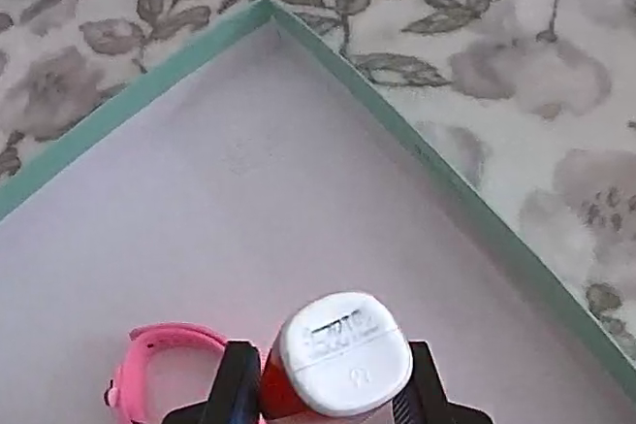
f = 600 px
Prompt: If the pink wristband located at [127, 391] and the white cap located at [343, 347] are sorted by x with reverse=False, which ends up last, the white cap located at [343, 347] or the pink wristband?
a) the pink wristband
b) the white cap
Response: b

Prompt: If the white cap located at [343, 347] tows the pink wristband behind it, which way is the pair heading in the image, right or left?
a) left
b) right
Response: b

Prompt: Does `assert z(the pink wristband) <= z(the white cap located at [343, 347])` pass, with z the distance along the camera's optical axis?
a) yes
b) no
Response: b

